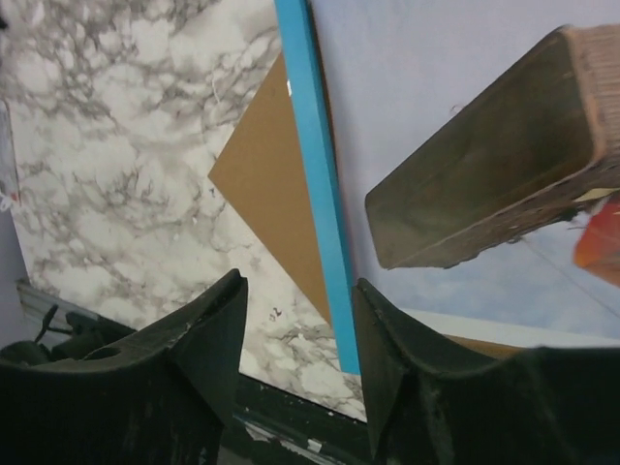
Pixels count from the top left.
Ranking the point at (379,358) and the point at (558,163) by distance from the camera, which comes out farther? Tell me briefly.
The more distant is the point at (558,163).

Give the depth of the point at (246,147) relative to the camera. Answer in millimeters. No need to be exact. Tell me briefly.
Roughly 340 millimeters.

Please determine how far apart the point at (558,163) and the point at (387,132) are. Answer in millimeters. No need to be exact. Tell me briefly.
About 108 millimeters apart.

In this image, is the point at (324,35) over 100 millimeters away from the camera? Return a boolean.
true

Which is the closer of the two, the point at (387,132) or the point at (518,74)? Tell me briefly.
The point at (518,74).

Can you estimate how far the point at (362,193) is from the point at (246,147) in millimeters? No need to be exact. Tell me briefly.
Somewhere around 119 millimeters.

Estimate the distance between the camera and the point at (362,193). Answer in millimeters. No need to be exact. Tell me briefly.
Around 291 millimeters.

